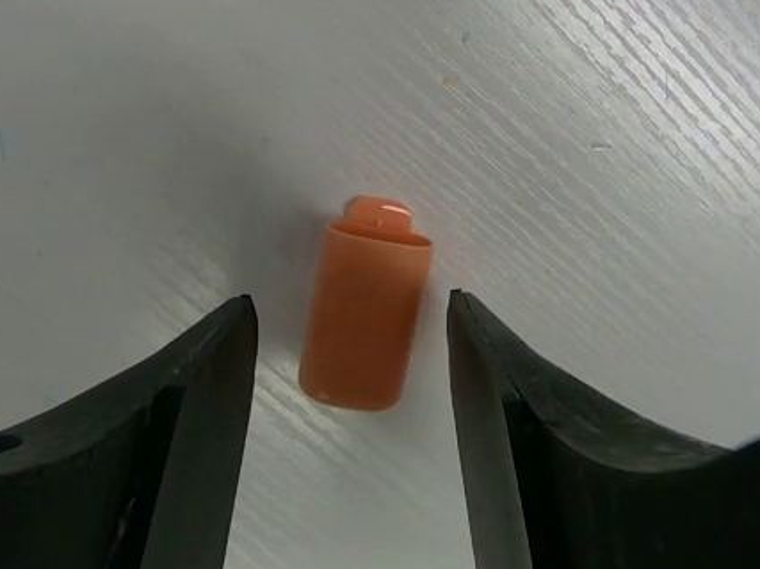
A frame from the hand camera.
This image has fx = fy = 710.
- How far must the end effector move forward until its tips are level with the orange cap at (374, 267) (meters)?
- 0.007m
